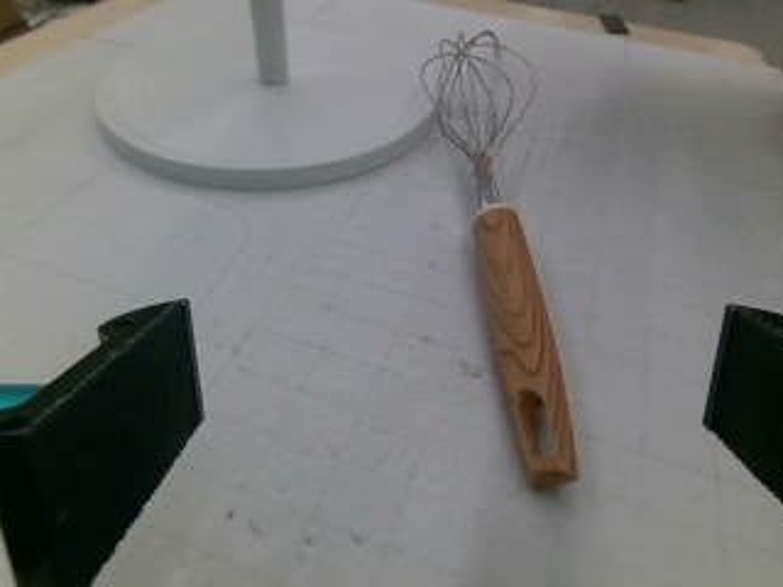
<question>How wide does the hand have to open to take the wooden handle in inches?</question>
<answer>About 0.8 inches</answer>
<question>What's the distance to the wooden handle from the camera position in inches?</question>
<answer>About 7.8 inches</answer>
<question>Which object, the whisk or the white stand at (297, 125), has more distance to the camera?</question>
<answer>The whisk</answer>
